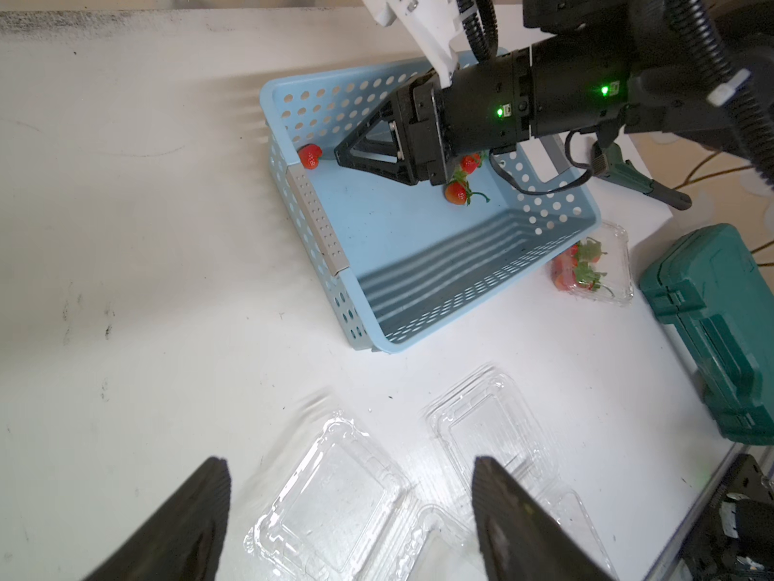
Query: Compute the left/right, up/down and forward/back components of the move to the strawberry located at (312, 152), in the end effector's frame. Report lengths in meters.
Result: 0.039 m left; 0.056 m up; 0.286 m forward
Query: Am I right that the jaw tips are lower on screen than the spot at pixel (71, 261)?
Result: Yes
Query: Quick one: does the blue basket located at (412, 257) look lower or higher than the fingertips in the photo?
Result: Higher
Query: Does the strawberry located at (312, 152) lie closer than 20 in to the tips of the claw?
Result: Yes
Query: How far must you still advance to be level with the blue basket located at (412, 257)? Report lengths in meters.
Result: 0.258 m
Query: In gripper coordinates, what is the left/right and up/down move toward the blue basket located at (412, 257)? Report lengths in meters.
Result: 0.065 m right; 0.039 m down
